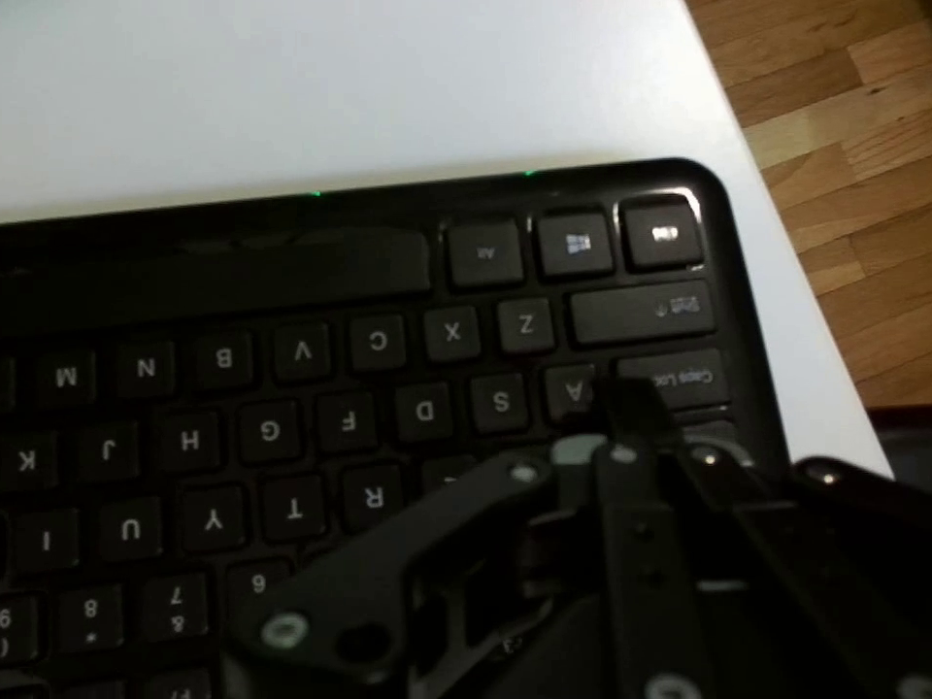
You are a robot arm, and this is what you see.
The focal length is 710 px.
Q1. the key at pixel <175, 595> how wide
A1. 15 mm

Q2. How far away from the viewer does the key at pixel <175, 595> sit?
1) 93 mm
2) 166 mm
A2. 2)

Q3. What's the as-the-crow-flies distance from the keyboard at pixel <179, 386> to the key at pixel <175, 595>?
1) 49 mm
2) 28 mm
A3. 1)

